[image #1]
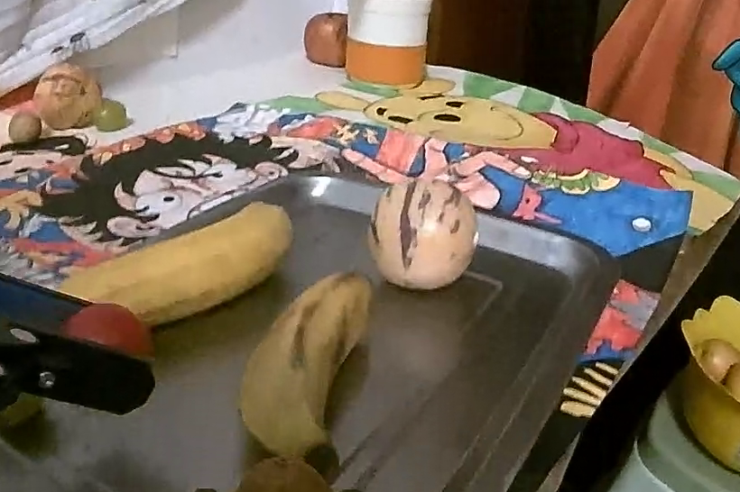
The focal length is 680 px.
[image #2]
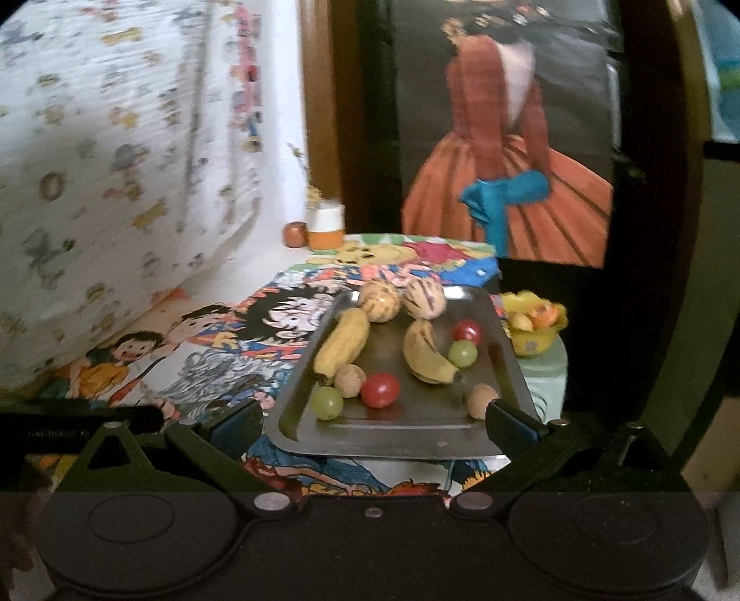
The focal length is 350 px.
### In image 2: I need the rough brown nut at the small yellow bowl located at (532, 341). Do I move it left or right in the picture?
Right

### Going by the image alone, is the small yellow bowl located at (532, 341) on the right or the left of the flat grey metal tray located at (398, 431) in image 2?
Right

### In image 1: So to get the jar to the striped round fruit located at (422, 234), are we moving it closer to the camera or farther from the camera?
Closer

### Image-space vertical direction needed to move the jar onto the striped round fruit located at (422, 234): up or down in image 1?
Down

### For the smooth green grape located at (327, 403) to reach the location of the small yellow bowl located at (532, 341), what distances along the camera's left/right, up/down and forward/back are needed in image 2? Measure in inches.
Right by 15.7 in / up by 0.5 in / forward by 18.3 in

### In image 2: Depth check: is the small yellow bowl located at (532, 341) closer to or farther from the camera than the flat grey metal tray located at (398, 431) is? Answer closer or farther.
Farther

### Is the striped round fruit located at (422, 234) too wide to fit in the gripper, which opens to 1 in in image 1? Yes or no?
Yes

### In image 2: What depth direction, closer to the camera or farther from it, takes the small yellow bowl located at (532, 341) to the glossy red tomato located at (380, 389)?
Closer

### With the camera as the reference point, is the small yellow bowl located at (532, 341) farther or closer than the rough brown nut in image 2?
Farther

